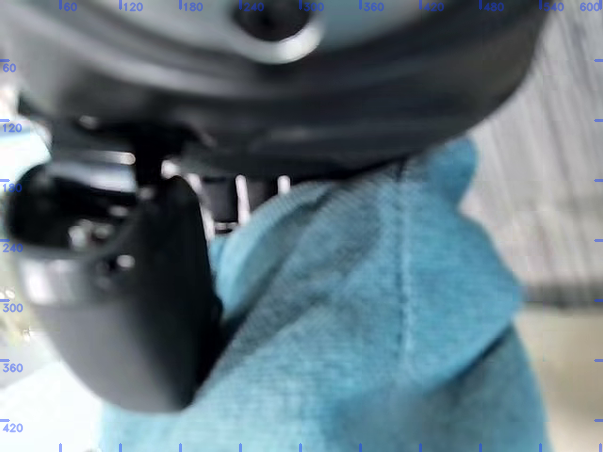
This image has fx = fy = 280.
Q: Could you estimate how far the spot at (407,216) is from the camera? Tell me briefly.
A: Depth: 70 mm.
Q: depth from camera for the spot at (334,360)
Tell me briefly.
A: Close to 64 mm.
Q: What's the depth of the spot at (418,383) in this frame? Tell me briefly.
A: 72 mm.
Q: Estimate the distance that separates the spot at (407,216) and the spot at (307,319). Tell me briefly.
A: Around 35 mm, point to point.
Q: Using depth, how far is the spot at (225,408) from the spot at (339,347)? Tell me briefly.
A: I get 29 mm.
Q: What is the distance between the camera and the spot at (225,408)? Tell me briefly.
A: Maybe 64 mm.
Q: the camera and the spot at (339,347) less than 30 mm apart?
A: Nope.
